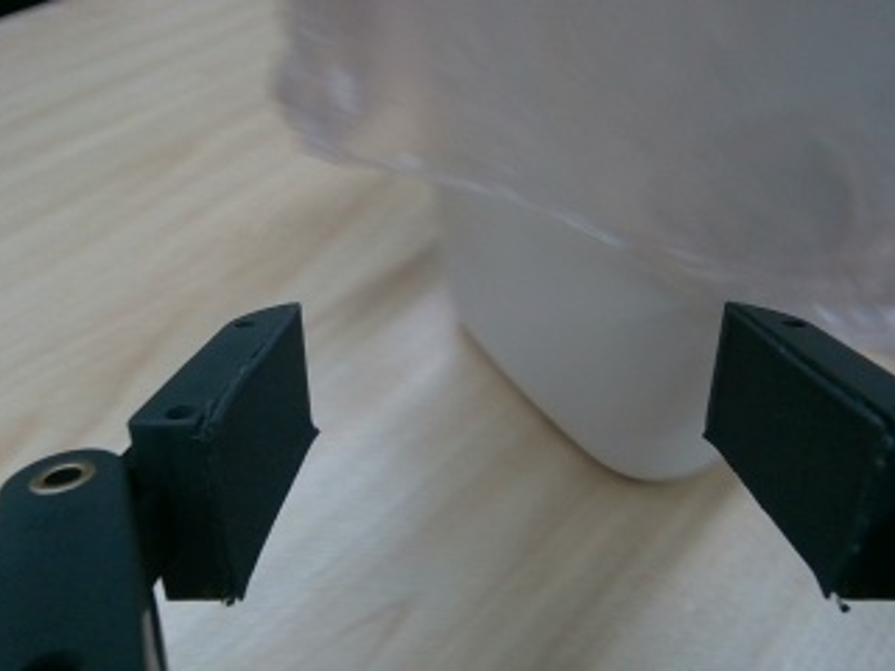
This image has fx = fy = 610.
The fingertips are 7.2 centimeters off the table.
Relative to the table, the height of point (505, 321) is 1.6 centimeters.
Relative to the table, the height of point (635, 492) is 0.0 centimeters.
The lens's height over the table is 16.0 centimeters.
